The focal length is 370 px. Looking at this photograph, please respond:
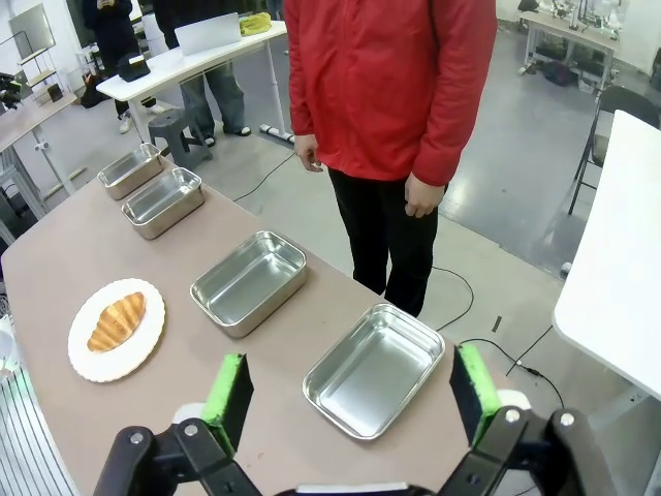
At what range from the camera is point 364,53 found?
0.602 metres

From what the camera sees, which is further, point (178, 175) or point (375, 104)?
point (178, 175)

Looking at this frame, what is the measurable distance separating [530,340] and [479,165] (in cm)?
124.9

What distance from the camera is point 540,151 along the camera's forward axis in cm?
229.8

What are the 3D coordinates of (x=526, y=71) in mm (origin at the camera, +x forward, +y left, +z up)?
(3333, -2129, 2005)

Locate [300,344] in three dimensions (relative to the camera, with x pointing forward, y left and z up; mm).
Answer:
(571, 49, -139)

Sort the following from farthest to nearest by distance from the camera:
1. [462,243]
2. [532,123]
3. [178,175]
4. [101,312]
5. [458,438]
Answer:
[532,123]
[462,243]
[178,175]
[101,312]
[458,438]

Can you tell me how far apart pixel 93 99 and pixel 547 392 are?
4.969m

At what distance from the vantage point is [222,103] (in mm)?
2483

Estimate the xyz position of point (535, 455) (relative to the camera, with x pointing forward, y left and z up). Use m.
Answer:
(0.083, -0.057, -0.056)

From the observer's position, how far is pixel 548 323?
57.03 inches

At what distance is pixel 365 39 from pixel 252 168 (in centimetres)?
196.8

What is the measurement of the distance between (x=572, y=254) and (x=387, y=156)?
4.881 feet

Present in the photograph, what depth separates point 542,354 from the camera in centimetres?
135.7

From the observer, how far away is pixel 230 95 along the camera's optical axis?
2.439 metres

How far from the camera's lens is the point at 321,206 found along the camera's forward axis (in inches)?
83.61

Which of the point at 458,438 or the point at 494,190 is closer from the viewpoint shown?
the point at 458,438

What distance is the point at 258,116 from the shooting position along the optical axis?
291.4cm

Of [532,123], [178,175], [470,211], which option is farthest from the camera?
[532,123]

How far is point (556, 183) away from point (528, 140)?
52.3 cm

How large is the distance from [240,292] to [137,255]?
0.943 ft

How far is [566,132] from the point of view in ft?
8.093

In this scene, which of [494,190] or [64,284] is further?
[494,190]
